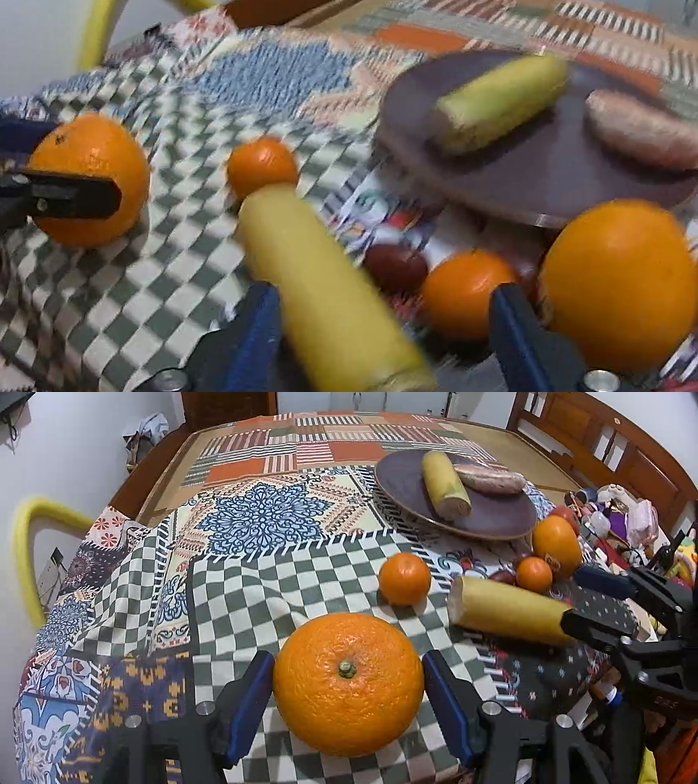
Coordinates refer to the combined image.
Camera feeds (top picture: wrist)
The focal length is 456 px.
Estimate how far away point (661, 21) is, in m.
1.033
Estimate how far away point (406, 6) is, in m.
1.036
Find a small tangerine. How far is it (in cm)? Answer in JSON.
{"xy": [262, 166], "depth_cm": 21.0}
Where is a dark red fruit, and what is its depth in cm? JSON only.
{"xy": [395, 265], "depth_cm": 17.7}
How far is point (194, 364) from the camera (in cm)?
7.9
